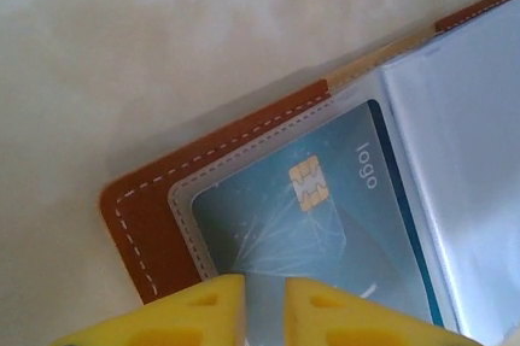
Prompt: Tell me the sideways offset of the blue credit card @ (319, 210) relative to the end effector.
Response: 1.2 centimeters right

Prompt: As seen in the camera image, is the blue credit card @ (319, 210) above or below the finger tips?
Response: Above

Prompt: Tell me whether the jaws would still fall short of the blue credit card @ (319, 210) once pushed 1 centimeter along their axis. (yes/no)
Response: Yes

